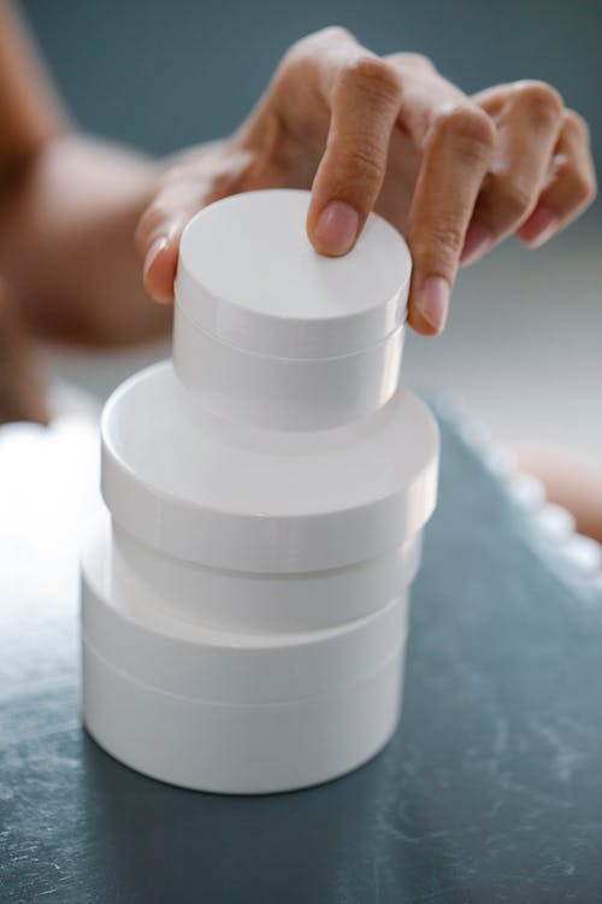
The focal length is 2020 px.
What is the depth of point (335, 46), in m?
0.637
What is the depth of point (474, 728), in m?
0.593
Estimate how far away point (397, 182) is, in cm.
67.5
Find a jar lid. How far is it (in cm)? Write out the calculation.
Location: (264, 480)
Edge pixels: (102, 465), (435, 494)
Span in the image = sqrt((435 - 102)^2 + (494 - 465)^2) = 334 px
Actual span ≈ 8.9 cm
Depth = focal length * actual span / span in the image = 2020 * 8.9 / 334 = 53.8 cm
